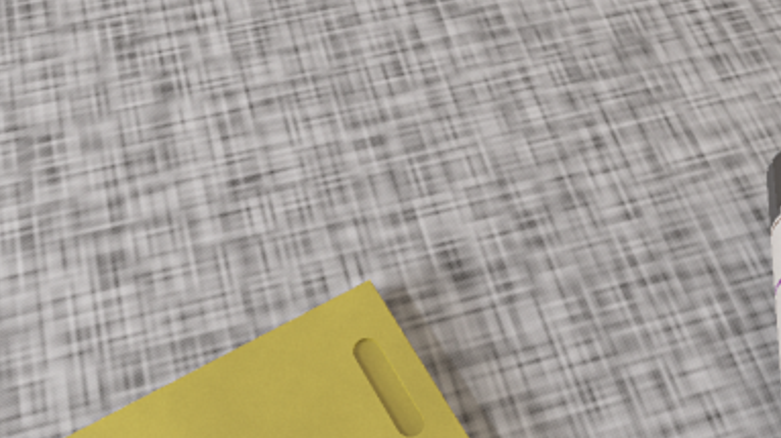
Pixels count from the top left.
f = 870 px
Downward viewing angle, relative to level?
61 degrees

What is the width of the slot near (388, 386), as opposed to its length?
1 cm

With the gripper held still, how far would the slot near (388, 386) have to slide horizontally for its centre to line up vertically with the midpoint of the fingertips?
9 cm

